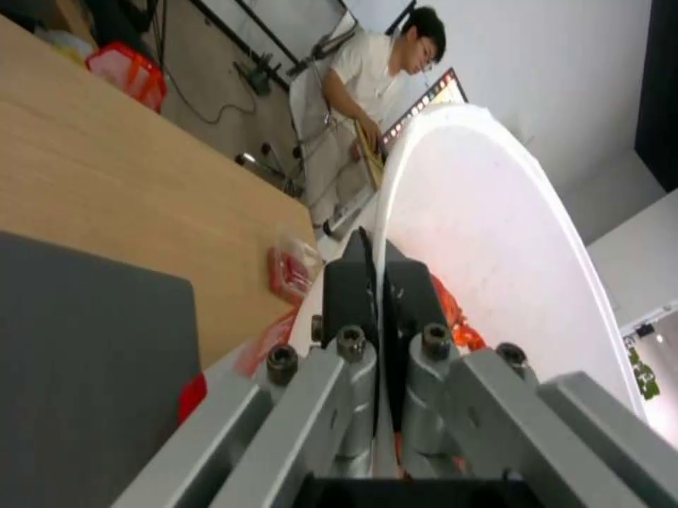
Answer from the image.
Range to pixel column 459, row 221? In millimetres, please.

approx. 212 millimetres

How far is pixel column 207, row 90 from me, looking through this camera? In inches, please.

approx. 95.5 inches

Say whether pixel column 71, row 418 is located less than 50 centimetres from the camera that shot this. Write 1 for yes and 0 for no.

1

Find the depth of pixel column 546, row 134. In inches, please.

approx. 159.5 inches

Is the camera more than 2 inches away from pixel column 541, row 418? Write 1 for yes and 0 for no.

1

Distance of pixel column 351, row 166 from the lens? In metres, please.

approx. 1.845 metres

